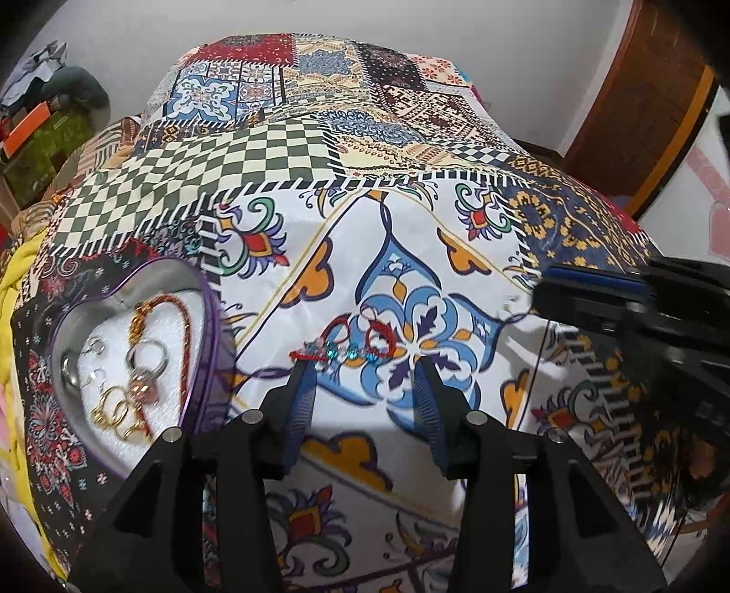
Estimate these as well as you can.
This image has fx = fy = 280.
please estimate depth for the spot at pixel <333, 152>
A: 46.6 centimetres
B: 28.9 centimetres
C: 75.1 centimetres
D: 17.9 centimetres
D
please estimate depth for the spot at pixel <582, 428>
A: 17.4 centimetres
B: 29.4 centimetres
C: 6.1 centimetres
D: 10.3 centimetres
D
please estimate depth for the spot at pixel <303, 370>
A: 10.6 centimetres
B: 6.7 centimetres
A
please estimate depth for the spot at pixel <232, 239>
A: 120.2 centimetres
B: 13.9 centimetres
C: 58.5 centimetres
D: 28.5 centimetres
B
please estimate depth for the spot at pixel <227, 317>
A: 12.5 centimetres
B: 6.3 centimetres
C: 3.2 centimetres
A
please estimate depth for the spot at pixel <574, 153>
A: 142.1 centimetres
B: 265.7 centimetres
A
